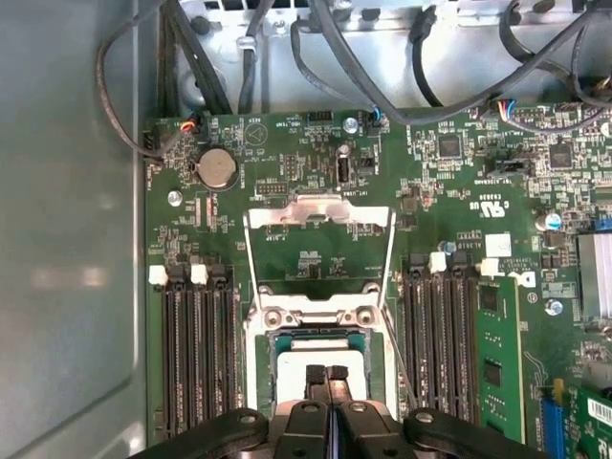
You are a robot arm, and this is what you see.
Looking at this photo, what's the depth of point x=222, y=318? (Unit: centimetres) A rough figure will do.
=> I'd estimate 19 cm.
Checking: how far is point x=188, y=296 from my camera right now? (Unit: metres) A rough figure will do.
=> Depth: 0.19 m.
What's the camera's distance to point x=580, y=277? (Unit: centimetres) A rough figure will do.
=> About 19 cm.
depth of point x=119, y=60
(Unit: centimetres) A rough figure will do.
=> Looks like 18 cm.
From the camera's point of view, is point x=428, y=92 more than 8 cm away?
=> Yep
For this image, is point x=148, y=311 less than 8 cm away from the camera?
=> Nope
